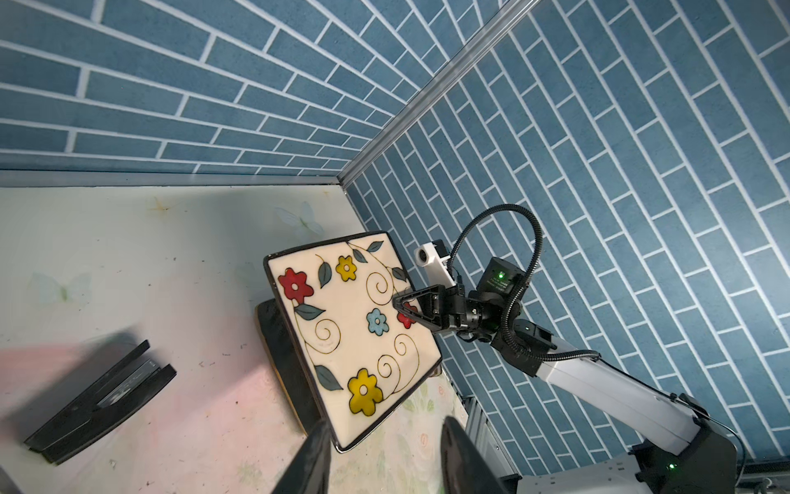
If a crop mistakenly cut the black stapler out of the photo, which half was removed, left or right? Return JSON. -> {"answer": "left"}
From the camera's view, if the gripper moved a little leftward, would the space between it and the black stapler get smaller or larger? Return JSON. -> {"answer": "smaller"}
